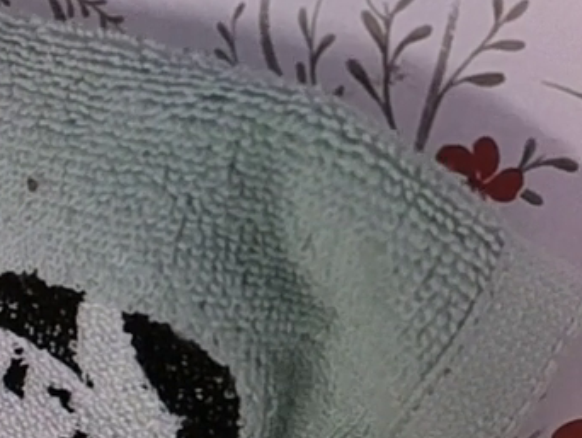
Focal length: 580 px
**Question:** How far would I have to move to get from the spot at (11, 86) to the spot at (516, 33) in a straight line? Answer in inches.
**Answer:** 3.0 in

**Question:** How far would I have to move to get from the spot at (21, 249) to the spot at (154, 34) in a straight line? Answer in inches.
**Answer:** 1.6 in

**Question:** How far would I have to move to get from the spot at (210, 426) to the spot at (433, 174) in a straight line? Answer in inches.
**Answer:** 2.0 in

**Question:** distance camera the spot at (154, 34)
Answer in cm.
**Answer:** 8.3 cm

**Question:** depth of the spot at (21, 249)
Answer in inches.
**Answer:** 3.4 in

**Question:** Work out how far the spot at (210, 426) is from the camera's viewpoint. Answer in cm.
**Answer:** 8.7 cm

